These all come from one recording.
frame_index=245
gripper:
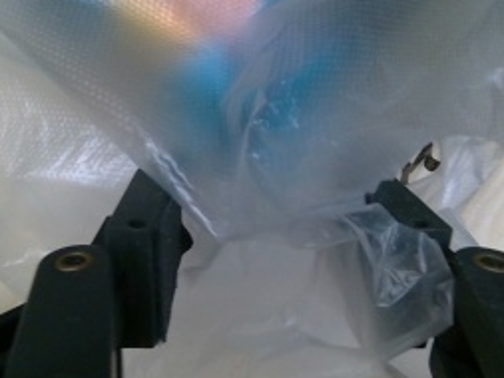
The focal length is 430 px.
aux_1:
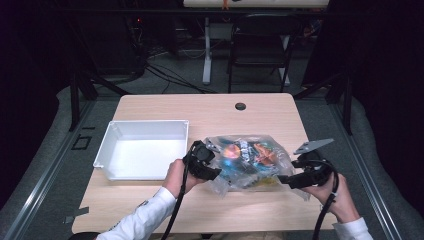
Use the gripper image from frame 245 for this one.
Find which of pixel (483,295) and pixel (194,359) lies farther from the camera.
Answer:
That would be pixel (194,359).
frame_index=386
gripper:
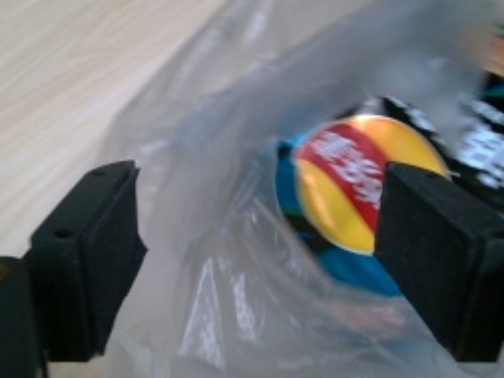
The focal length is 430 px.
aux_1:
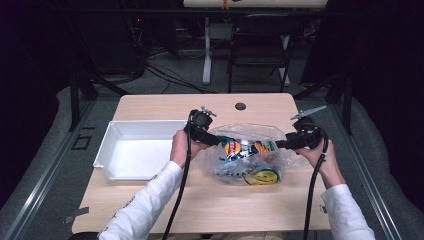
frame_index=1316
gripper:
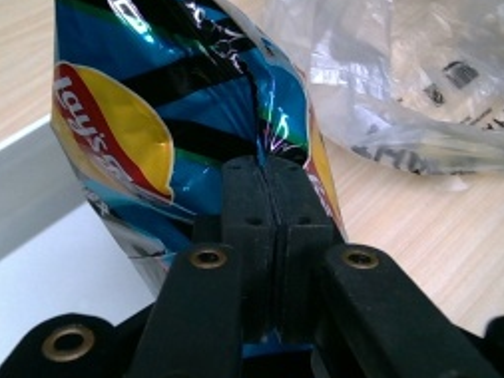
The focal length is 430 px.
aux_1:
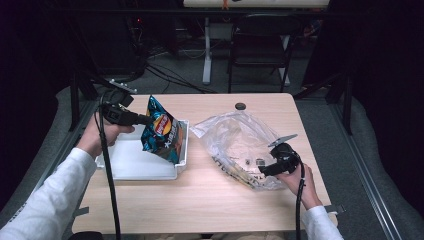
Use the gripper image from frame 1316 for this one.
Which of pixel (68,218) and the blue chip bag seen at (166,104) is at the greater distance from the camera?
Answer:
It would be pixel (68,218).
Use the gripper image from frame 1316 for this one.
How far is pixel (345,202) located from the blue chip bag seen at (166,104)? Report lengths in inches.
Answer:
Roughly 10.4 inches in a straight line.
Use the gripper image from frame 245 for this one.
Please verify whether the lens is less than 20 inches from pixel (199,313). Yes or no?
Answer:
Yes
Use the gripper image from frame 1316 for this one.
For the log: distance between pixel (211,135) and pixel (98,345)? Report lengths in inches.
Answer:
That's roughly 3.3 inches.
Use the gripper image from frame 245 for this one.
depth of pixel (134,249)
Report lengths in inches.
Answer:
The depth is 3.1 inches.
